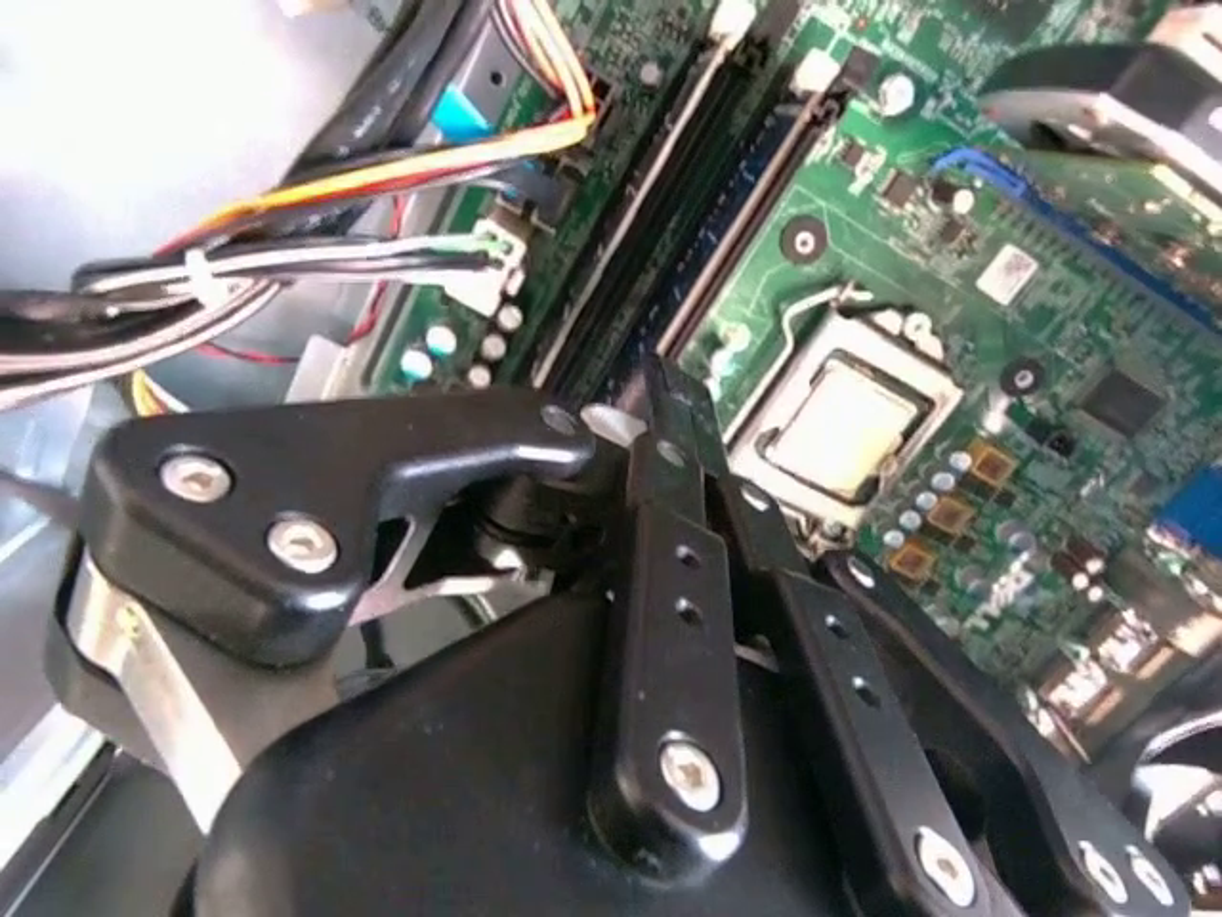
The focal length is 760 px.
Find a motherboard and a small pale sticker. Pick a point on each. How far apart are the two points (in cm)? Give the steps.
Motherboard: at (948, 325), depth ≈ 20.3 cm
Small pale sticker: at (1012, 268), depth ≈ 19.6 cm
Difference across the image ≈ 2.0 cm
Depth difference = 20.3 - 19.6 = 0.7 cm
Distance = sqrt(difference across the image^2 + depth difference^2) = sqrt(2.0^2 + 0.7^2) = 2.1 cm
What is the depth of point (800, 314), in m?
0.20
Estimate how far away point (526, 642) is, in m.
0.08
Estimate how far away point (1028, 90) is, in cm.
13.6
